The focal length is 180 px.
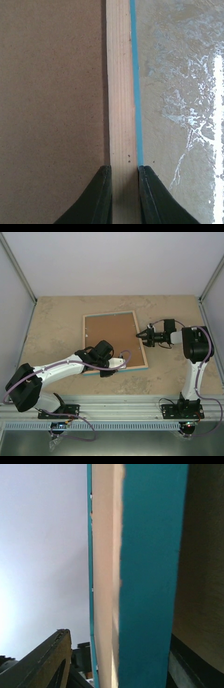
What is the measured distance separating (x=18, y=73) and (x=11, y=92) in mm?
20

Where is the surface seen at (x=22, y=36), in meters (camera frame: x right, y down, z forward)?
(-0.090, -0.076, 0.189)

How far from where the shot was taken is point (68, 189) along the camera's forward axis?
0.158m

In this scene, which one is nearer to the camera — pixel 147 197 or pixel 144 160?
pixel 147 197

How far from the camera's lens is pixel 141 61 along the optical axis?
0.597ft

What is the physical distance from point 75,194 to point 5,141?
0.281ft

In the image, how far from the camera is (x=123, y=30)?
0.111 metres

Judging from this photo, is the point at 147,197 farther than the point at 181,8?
No

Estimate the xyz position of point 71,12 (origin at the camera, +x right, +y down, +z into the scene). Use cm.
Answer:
(-3.9, -9.6, 17.9)

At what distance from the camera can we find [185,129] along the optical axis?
16.5cm

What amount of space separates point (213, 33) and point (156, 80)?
74 millimetres

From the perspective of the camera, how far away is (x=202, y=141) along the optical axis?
0.161 metres

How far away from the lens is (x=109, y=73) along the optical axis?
0.359 ft

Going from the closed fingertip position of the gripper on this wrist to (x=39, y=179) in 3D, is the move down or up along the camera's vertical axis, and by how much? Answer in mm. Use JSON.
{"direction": "down", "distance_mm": 27}

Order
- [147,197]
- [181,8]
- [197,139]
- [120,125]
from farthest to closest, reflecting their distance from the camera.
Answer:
[181,8] > [197,139] > [120,125] > [147,197]

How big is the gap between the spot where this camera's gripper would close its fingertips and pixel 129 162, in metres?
0.008

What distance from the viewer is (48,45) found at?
0.180 metres

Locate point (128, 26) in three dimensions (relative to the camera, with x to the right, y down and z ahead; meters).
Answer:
(0.010, -0.052, 0.110)

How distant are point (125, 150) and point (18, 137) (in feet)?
0.405

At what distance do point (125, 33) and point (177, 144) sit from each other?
10.8 centimetres

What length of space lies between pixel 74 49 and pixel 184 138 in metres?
0.132

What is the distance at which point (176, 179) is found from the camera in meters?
0.160

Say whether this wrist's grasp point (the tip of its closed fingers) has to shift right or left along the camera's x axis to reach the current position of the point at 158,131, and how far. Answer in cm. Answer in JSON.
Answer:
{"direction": "right", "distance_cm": 3.6}

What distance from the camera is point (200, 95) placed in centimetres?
16.7

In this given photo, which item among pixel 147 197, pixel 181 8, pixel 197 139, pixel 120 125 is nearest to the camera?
pixel 147 197

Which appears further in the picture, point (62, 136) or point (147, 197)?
point (62, 136)

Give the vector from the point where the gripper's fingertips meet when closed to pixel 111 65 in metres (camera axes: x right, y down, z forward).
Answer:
(-0.008, -0.062, 0.015)
